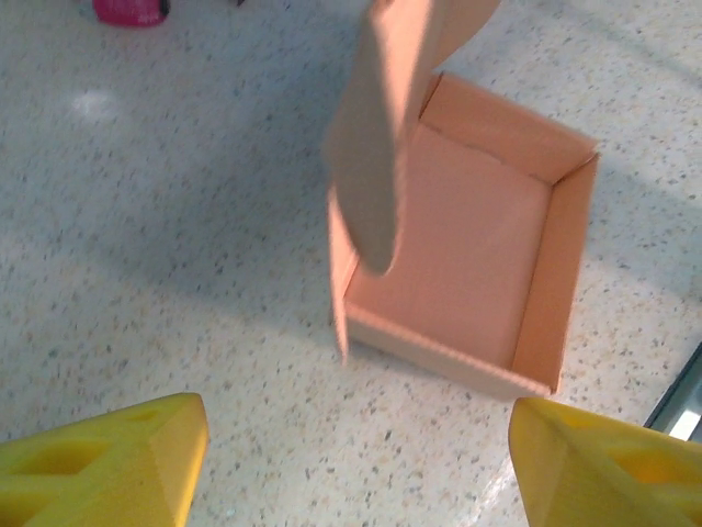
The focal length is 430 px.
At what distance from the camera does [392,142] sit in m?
0.067

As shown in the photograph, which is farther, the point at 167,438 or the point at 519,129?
the point at 519,129

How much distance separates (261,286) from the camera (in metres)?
0.247

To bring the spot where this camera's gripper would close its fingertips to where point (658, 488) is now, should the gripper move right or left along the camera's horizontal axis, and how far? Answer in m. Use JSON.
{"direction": "right", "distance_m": 0.041}

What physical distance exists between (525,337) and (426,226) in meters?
0.085

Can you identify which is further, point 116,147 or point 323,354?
point 116,147

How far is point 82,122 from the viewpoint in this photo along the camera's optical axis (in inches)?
10.94

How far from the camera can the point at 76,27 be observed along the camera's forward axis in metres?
0.304

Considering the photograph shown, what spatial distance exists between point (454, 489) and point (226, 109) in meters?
0.267

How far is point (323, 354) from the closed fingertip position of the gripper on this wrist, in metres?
0.144

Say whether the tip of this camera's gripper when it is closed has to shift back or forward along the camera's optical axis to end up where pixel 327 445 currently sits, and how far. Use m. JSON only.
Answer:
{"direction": "forward", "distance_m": 0.127}

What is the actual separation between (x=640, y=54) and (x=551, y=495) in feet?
1.194

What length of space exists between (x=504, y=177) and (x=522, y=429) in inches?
8.59

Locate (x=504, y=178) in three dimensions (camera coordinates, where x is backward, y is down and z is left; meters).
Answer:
(-0.275, -0.054, -0.099)

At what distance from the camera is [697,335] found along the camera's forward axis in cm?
24.7

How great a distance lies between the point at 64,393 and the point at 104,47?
0.771 ft

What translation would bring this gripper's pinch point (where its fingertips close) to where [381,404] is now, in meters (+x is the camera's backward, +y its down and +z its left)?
(-0.135, 0.041, -0.015)

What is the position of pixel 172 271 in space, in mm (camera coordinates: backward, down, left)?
(-247, 5, 103)

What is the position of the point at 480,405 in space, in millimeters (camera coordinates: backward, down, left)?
(-230, 77, -70)

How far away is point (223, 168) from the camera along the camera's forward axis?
27.1cm

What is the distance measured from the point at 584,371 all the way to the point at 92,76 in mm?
365

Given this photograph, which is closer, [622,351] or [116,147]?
[622,351]

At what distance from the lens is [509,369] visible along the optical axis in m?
0.234

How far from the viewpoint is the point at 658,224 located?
0.271 m

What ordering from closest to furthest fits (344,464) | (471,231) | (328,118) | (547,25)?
(344,464) → (471,231) → (328,118) → (547,25)

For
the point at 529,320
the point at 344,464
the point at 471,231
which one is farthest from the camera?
the point at 471,231

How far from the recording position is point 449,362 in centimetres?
20.1
